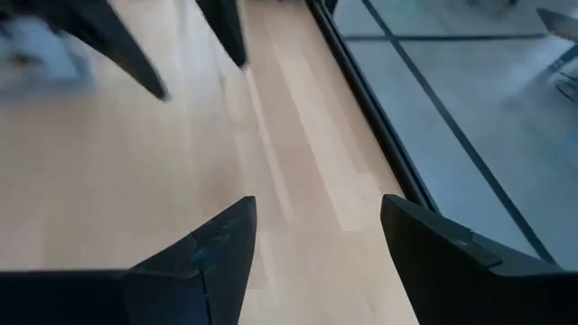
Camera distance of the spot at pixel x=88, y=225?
That's 27.9 centimeters.
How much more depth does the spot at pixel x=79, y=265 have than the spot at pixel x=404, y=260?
Close to 17.0 centimeters.
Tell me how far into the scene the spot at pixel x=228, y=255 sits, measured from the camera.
The spot at pixel x=228, y=255 sits about 7.6 centimeters away.
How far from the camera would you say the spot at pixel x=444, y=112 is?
I'd say 181.4 centimeters.
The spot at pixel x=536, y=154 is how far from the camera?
It's about 179.1 centimeters away.
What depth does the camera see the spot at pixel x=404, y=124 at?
Depth: 168.3 centimeters.
